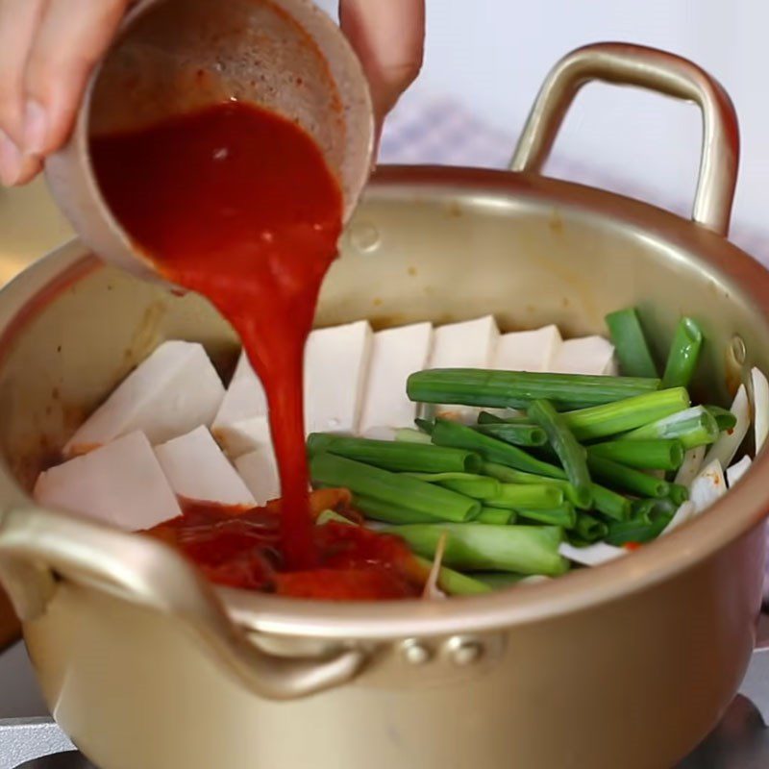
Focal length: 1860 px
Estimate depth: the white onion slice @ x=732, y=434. Roughly 49.6 cm.
